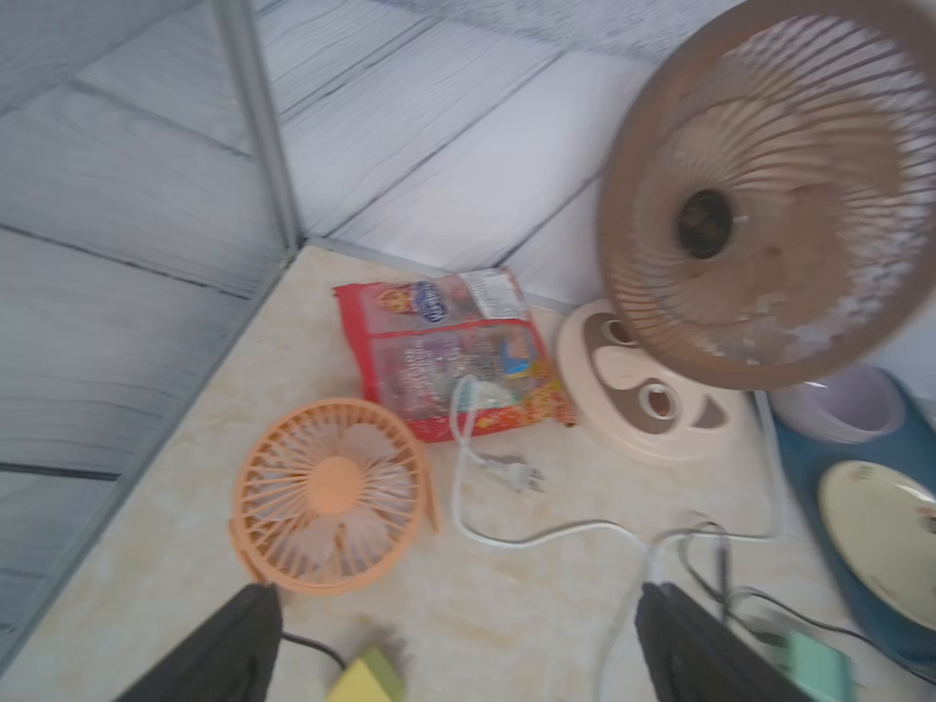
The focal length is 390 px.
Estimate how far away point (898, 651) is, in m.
0.327
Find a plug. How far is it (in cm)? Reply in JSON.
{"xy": [516, 477], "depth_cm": 37.2}
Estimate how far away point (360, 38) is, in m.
0.384
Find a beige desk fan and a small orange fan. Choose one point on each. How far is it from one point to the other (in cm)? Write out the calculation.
Beige desk fan: pixel (785, 200), depth ≈ 27.9 cm
Small orange fan: pixel (328, 493), depth ≈ 26.7 cm
Gap in the image plane ≈ 37.4 cm
Depth gap = 27.9 − 26.7 = 1.2 cm
Distance = √(gap in the image plane² + depth gap²) = √(37.4² + 1.2²) = 37.4 cm
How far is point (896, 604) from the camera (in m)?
0.340
